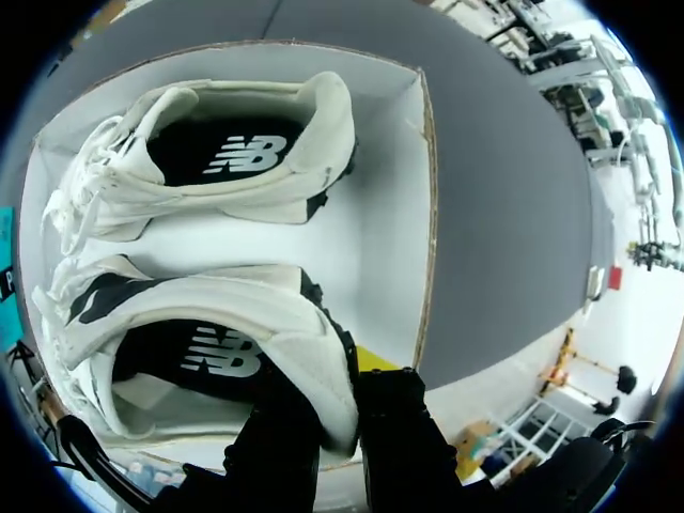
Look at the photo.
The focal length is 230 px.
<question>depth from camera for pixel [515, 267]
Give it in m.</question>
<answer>0.296 m</answer>
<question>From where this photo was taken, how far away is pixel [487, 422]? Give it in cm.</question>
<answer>171.0 cm</answer>
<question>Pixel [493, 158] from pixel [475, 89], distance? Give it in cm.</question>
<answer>12.7 cm</answer>
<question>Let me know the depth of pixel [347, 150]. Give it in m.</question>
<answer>0.112 m</answer>
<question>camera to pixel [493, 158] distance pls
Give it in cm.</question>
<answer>25.5 cm</answer>
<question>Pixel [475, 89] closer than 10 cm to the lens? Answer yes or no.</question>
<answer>no</answer>
